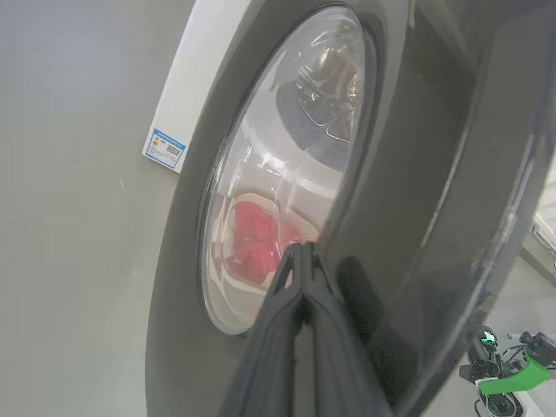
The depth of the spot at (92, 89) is 0.777 m.
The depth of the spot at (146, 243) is 0.689 m.
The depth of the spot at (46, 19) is 0.782 m.
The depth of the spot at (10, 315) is 0.513 m.
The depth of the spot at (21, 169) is 0.620 m.
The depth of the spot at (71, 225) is 0.626 m.
